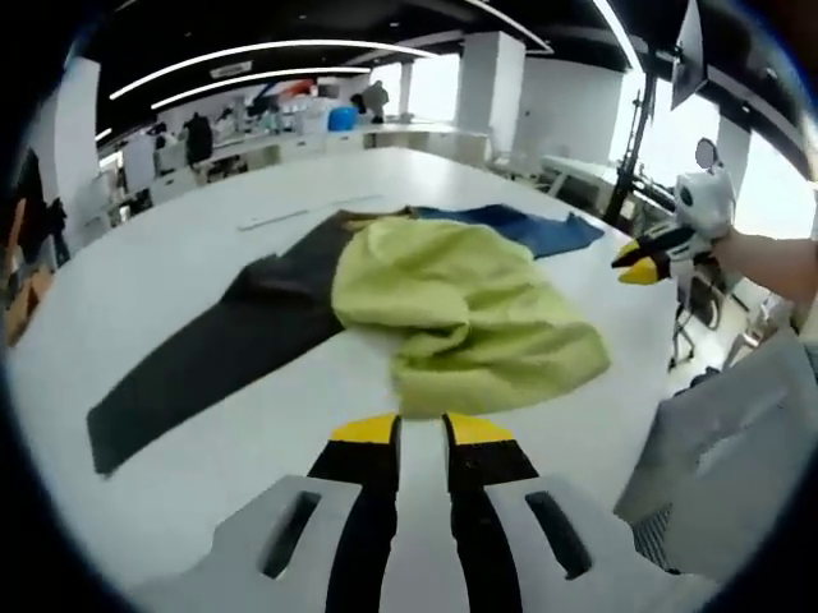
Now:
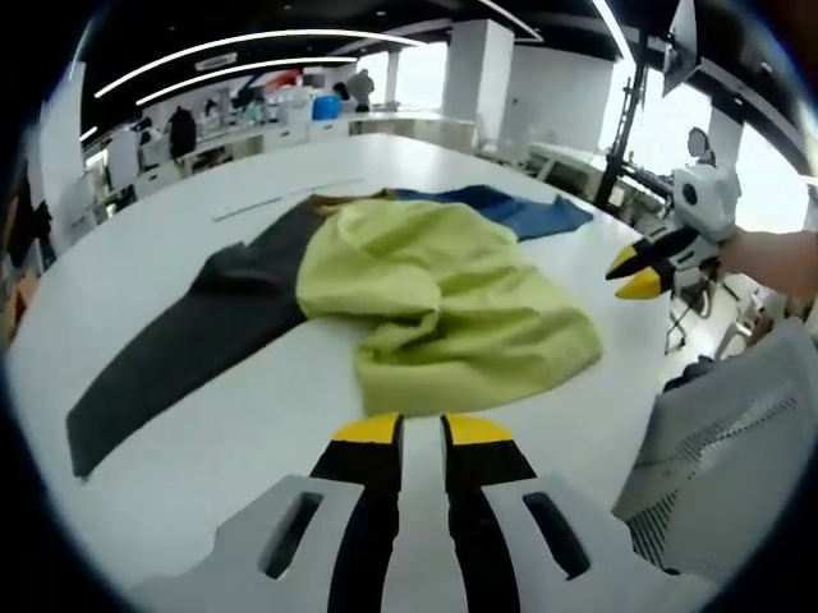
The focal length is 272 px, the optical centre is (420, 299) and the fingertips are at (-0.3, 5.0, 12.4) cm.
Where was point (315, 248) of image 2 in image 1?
[346, 262]
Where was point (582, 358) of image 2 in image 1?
[591, 367]
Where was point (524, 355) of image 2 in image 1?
[540, 364]
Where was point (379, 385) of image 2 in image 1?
[414, 390]
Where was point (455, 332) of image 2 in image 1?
[480, 343]
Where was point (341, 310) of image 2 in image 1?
[377, 322]
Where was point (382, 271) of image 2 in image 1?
[413, 286]
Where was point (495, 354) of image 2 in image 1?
[515, 362]
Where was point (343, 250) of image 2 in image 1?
[374, 266]
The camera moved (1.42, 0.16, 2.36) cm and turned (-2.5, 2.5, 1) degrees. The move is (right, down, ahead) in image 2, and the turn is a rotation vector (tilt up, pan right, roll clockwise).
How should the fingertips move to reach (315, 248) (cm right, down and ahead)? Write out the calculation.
Match in image 1: (346, 262)
Lens distortion: too large to triangulate
Estimated depth ≈ 26.1 cm
Right of the camera ≈ -10.8 cm
Down from the camera ≈ -5.2 cm
From the fingertips = (right, down, depth) - fingertips = (-10.8, -5.2, 26.1) - (-0.3, 5.0, 12.4) = (-10.5, -10.2, 13.7) cm
Between the fingers? no
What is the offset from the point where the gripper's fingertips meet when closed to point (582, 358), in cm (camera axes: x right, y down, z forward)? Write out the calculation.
Match in image 1: (591, 367)
Lens distortion: too large to triangulate
Estimated depth ≈ 19.2 cm
Right of the camera ≈ 13.4 cm
Down from the camera ≈ 4.9 cm
From the fingertips = (right, down, depth) - fingertips = (13.4, 4.9, 19.2) - (-0.3, 5.0, 12.4) = (13.7, -0.1, 6.8) cm
Between the fingers? no
